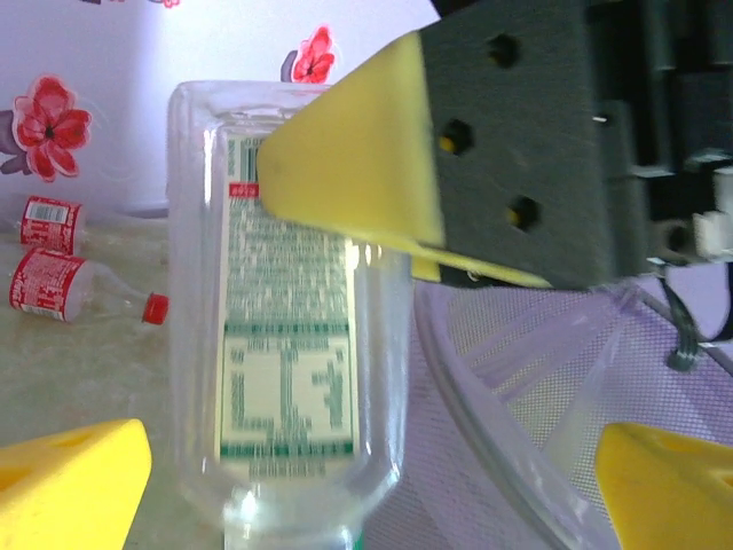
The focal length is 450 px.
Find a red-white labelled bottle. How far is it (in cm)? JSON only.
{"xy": [57, 285], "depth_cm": 40.7}
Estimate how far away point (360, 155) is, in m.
0.082
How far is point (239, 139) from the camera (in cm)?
9.6
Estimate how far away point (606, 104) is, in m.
0.088
